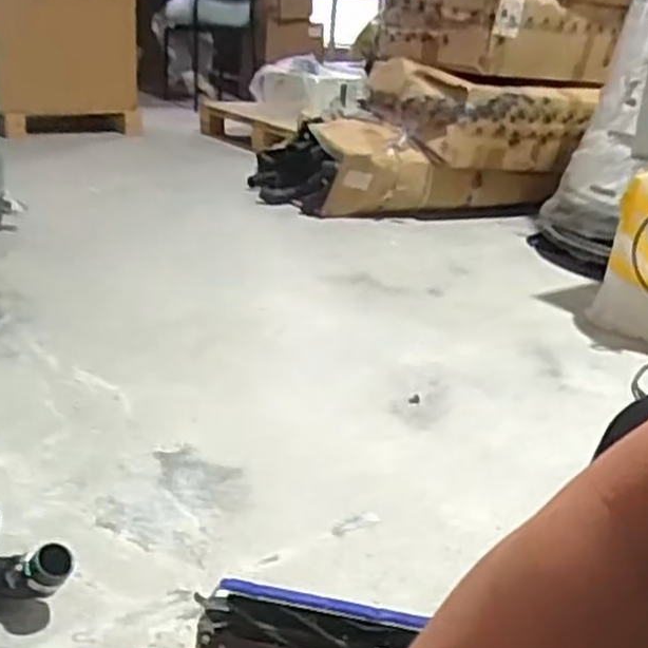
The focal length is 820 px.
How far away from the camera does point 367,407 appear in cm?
149.0

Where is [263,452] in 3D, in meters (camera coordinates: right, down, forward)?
(-0.097, 0.206, 1.307)

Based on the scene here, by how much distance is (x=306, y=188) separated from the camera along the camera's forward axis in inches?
110.56

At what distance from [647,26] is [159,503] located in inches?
78.38

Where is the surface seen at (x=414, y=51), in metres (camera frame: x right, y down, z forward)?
(0.297, -0.894, 2.763)

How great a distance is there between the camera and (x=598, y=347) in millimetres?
1884

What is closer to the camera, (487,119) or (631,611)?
(631,611)

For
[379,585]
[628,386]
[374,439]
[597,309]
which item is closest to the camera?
[379,585]

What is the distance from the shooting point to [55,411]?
141.0cm

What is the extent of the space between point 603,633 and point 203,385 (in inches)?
50.22

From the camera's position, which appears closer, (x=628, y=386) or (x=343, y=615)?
(x=343, y=615)

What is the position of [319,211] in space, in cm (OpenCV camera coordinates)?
(-1.5, -36.8, 273.2)

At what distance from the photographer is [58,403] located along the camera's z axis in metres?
1.431

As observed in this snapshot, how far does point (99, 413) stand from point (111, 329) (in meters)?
0.415

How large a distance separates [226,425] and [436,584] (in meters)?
0.502

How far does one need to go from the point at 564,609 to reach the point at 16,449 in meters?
1.129

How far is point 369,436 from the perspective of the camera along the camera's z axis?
140.5 cm

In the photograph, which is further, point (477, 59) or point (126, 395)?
point (477, 59)

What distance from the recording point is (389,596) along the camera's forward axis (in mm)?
1020

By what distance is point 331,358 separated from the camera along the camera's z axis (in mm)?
1675

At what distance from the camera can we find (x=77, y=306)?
1863 millimetres

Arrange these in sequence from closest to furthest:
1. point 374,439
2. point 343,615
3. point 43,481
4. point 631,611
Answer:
1. point 631,611
2. point 343,615
3. point 43,481
4. point 374,439

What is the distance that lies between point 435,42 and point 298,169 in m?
0.601
